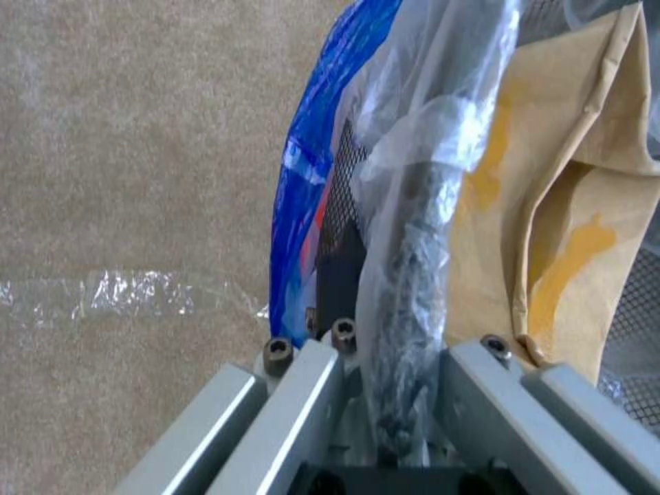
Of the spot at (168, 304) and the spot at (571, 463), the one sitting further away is the spot at (168, 304).
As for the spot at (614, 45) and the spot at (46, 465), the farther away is the spot at (46, 465).
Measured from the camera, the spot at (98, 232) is 16 inches away.
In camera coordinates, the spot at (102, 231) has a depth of 16 inches.
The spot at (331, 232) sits 6 inches from the camera.
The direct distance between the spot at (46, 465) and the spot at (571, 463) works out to 19 inches.
